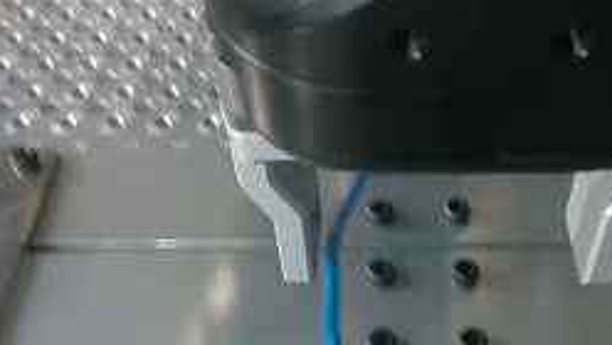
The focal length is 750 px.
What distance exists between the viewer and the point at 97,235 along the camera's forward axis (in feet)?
0.95

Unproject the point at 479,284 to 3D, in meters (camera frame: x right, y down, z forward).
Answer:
(0.062, 0.040, 0.262)

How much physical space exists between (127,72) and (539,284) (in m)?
0.21

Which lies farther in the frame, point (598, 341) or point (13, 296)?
point (13, 296)

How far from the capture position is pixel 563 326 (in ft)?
0.81

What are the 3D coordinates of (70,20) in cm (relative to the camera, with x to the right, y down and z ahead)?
(-11.4, -7.3, 39.1)

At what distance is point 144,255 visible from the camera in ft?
0.92

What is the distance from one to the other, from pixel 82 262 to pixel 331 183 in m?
0.10

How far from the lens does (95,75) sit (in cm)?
35.9

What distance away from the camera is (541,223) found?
0.28m

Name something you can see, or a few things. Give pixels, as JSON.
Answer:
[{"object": "blue cable", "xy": [336, 319]}]

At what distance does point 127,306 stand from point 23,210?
0.06m

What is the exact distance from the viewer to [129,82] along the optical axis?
0.35 meters

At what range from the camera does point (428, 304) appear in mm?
257

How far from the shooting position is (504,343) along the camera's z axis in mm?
243

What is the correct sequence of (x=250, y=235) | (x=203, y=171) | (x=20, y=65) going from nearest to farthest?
(x=250, y=235)
(x=203, y=171)
(x=20, y=65)

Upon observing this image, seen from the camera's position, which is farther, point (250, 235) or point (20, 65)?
point (20, 65)

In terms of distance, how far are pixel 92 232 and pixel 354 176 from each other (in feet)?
0.33
